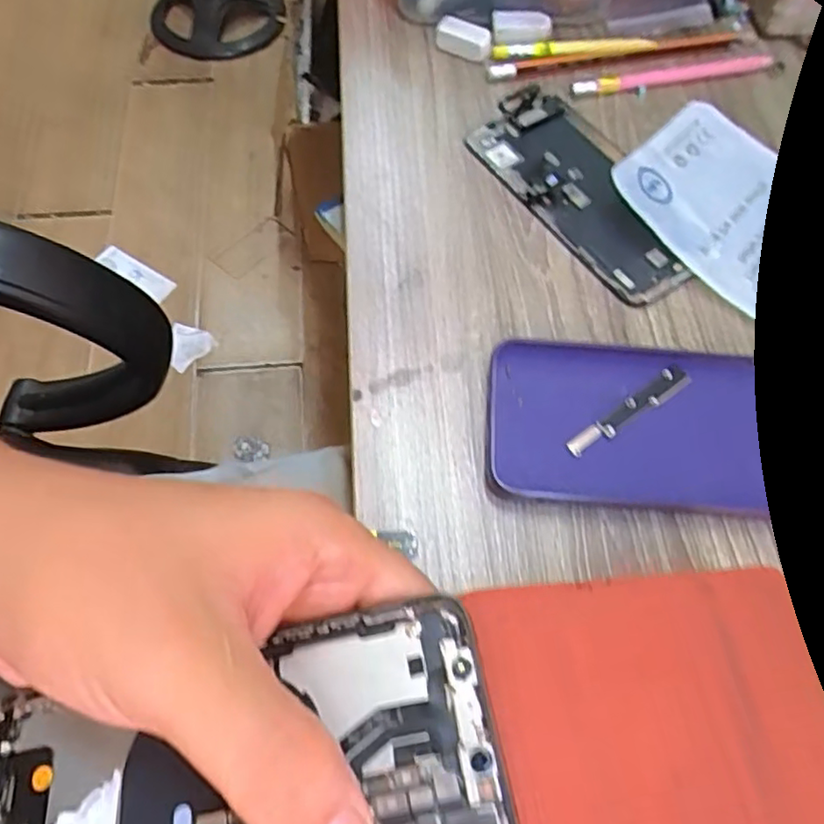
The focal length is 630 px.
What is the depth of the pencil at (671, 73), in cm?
36.7
